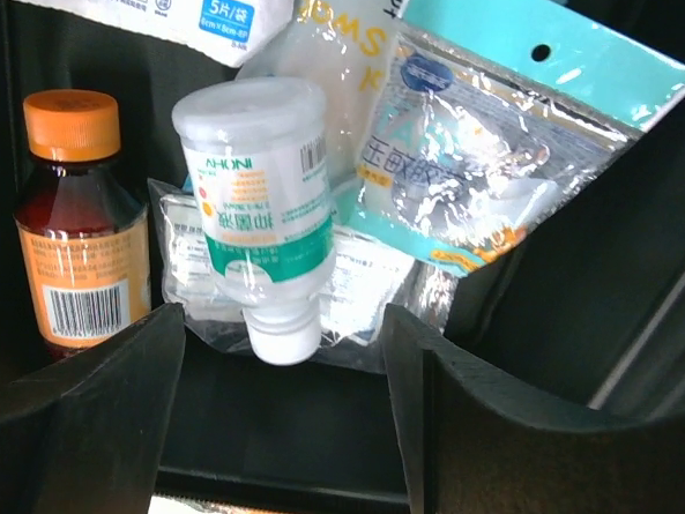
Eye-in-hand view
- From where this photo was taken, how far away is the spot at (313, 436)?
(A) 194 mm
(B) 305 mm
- A
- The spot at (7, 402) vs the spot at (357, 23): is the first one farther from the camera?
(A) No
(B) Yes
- A
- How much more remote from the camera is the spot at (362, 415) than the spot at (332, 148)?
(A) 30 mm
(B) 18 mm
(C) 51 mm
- C
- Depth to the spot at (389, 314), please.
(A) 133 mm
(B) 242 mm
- A
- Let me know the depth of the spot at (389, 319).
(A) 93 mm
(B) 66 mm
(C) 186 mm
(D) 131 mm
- D
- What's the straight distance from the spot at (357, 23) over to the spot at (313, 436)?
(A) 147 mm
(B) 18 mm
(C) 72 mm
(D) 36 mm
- A
